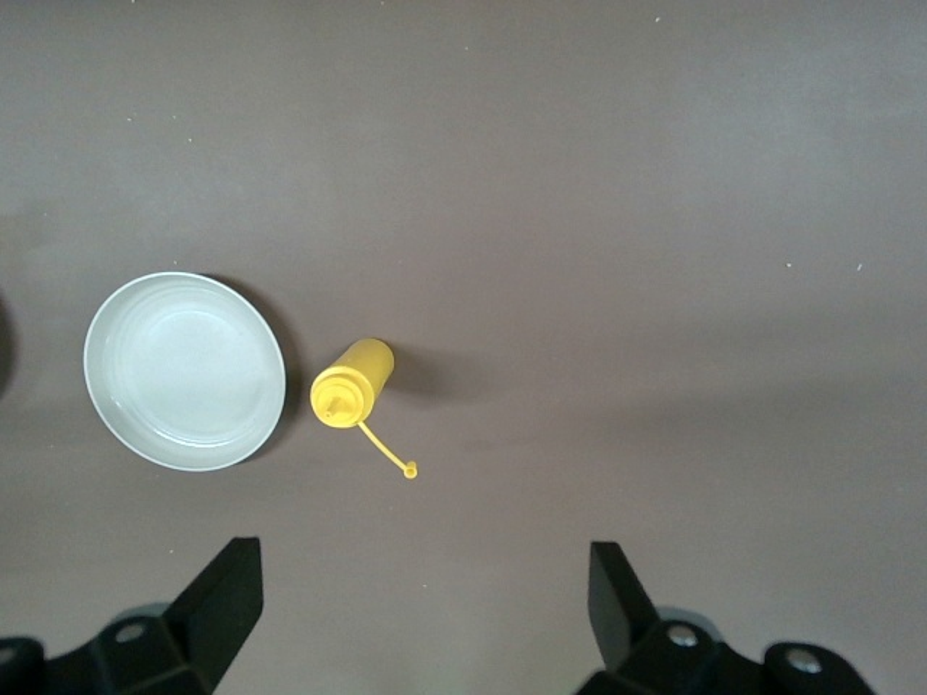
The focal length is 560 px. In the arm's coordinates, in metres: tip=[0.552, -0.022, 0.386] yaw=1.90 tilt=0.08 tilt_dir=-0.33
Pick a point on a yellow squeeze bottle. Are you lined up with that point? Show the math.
Yellow squeeze bottle: at (345, 390)
Spot straight below the gripper: (470, 341)
Gap right in the picture ≈ -0.086 m
Gap up in the picture ≈ -0.011 m
Picture right, in the arm's axes = (cos(yaw), sin(yaw)) = (cos(1.90), sin(1.90)) = (-0.323, 0.946)
Picture up, in the arm's axes = (-sin(yaw), cos(yaw)) = (-0.946, -0.323)
Move = gap right × picture right + gap up × picture up = -0.086 × (-0.323, 0.946) + (-0.011) × (-0.946, -0.323) = (0.038, -0.078) m
Goal = tip + move = (0.552, -0.022) + (0.038, -0.078) = (0.590, -0.100) m
Length of the move = √(0.038² + (-0.078)²) = 0.087 m
Lined up (within 0.02 m)? 0.087 ≥ 0.02, so no
